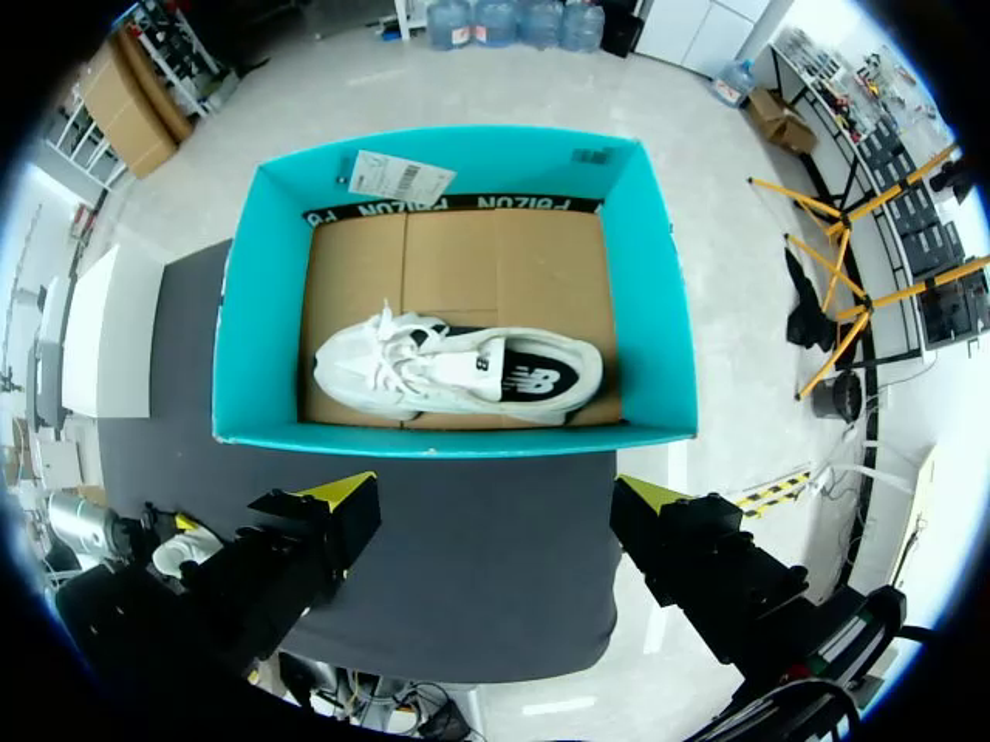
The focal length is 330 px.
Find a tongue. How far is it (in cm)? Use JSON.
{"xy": [475, 370], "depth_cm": 26.3}
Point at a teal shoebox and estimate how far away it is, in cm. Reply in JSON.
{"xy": [503, 166], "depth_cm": 30.3}
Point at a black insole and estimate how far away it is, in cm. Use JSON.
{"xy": [534, 377], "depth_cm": 32.1}
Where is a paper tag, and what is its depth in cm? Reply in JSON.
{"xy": [387, 176], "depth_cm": 30.4}
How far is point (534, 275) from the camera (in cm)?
38.1
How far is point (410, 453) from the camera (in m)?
0.21
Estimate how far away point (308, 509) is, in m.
0.07
